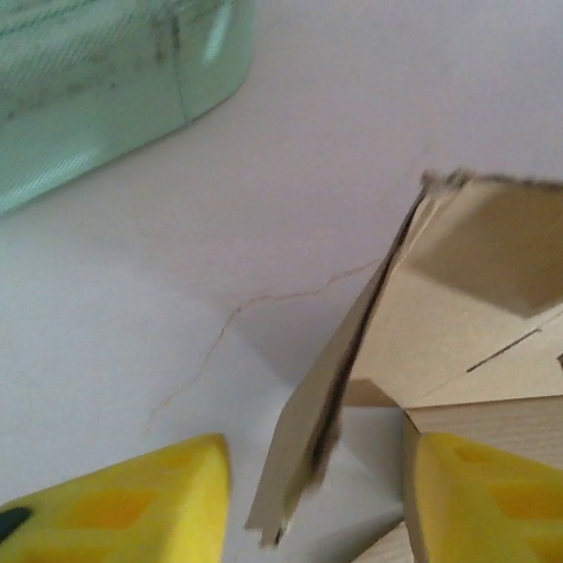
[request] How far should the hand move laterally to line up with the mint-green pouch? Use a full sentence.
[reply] The horizontal offset in the image from the tool tip to the mint-green pouch is 79 millimeters to the left.
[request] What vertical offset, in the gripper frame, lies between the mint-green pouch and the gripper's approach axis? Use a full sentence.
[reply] The gripper's vertical error to the mint-green pouch, expressed in its own frame, is 65 millimeters up.
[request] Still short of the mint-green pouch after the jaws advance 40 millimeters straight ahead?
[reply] yep
